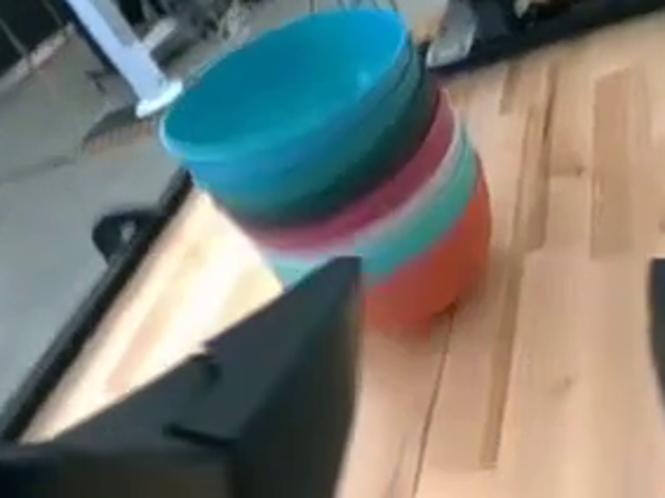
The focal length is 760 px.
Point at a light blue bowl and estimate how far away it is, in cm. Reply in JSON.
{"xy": [271, 104], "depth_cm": 48.1}
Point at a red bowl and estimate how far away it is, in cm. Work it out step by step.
Location: (421, 290)
Endpoints: (381, 329), (490, 213)
Size in the image = sqrt((490 - 381)**2 + (329 - 213)**2) = 159 px
True size ~ 9.6 cm
Depth = focal length * true size / size in the image = 760 * 9.6 / 159 = 45.9 cm
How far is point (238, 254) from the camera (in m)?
0.664
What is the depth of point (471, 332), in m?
0.465
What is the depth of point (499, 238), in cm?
52.5
